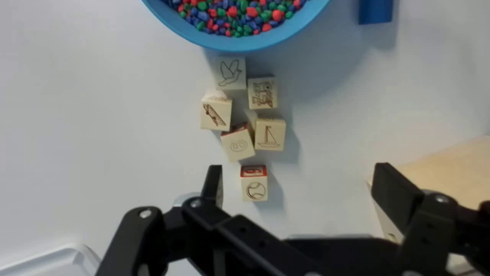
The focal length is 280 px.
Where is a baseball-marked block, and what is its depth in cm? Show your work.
Location: (255, 189)
Endpoints: (253, 165), (253, 201)
Size in the image = 201 - 165 = 36 px
True size: about 4.0 cm
Distance = focal length * true size / size in the image = 280 * 4.0 / 36 = 31.1 cm
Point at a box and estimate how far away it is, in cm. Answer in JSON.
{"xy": [455, 168], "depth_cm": 32.2}
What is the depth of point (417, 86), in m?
0.299
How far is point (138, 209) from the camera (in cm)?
10.8
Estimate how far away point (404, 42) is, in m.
0.283
